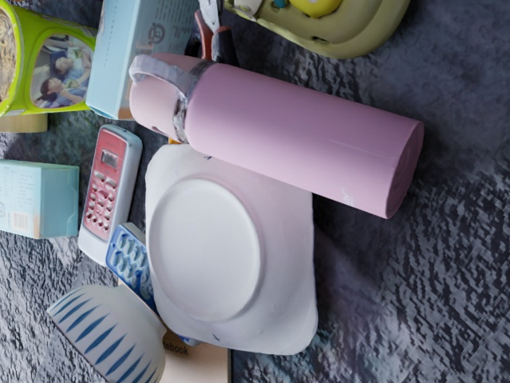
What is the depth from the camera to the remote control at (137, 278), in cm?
64.6
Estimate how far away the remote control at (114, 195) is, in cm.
71.6
